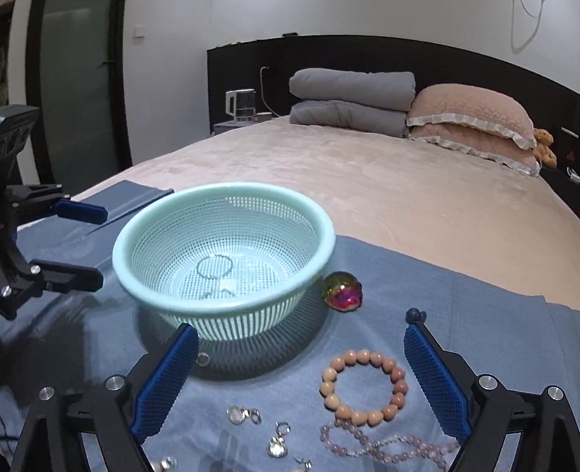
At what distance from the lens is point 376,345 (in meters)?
0.228

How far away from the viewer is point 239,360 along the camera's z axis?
0.215m

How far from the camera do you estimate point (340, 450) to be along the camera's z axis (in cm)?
14.8

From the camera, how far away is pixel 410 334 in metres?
0.103

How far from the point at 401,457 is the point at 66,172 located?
1.889 m

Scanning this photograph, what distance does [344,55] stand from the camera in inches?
56.39

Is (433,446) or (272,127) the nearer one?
(433,446)

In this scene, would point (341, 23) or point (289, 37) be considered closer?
point (341, 23)

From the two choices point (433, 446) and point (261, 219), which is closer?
point (433, 446)

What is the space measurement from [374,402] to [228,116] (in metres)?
1.947

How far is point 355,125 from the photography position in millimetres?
1220

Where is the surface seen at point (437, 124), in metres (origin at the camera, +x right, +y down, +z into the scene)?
(0.686, -0.532, 1.091)

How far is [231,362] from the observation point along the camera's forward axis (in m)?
0.212

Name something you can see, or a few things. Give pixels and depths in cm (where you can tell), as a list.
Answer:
- black headboard (433, 60): 118.3 cm
- blue cloth (499, 356): 19.2 cm
- mint basket (222, 203): 33.0 cm
- beaded bracelet (364, 386)
- pink-covered bed (387, 185): 56.8 cm

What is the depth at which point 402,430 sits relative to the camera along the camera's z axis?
155mm

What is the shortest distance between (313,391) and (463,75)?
1689 mm

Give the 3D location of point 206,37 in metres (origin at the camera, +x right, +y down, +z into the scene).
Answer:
(-0.706, -1.677, 1.810)

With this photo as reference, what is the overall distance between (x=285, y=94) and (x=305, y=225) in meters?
1.729
